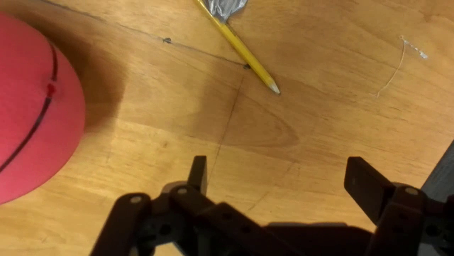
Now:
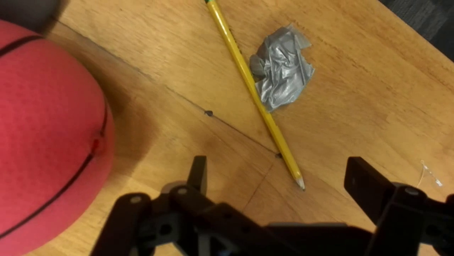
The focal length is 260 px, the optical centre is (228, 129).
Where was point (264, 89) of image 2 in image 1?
[210, 0]
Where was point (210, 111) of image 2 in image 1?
[168, 38]
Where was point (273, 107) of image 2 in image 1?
[225, 17]
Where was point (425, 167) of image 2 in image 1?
[406, 42]
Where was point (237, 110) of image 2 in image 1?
[194, 30]
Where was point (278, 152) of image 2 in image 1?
[245, 63]
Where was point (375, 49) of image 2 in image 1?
out of view
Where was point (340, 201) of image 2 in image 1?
[320, 97]
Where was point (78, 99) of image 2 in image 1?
[18, 50]
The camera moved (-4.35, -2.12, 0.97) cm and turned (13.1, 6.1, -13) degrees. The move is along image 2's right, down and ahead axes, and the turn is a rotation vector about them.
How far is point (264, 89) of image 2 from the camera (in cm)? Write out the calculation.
Same point in image 1: (210, 0)
Lens distortion: small
With the camera's turn undone = (210, 0) rotated by (-13.1, -6.1, 13) degrees = (206, 63)
Parallax in x = 206 - 264 = -58 px
Pixels from centre = 206 - 228 = -22 px
Depth = (focal length · move right - pixels from centre · move ahead) / parallax = (260 · (-4.35) - (-22) · 0.97) / (-58) = (-1131 - (-21.34)) / (-58) = -1109.66 / (-58) = 19.1 cm
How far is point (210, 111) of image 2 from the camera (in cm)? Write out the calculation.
Same point in image 1: (168, 38)
Lens distortion: small
With the camera's turn undone = (168, 38) rotated by (-13.1, -6.1, 13) degrees = (158, 85)
Parallax in x = 158 - 210 = -52 px
Pixels from centre = 158 - 228 = -70 px
Depth = (focal length · move right - pixels from centre · move ahead) / parallax = (260 · (-4.35) - (-70) · 0.97) / (-52) = (-1131 - (-67.9)) / (-52) = -1063.1 / (-52) = 20.4 cm
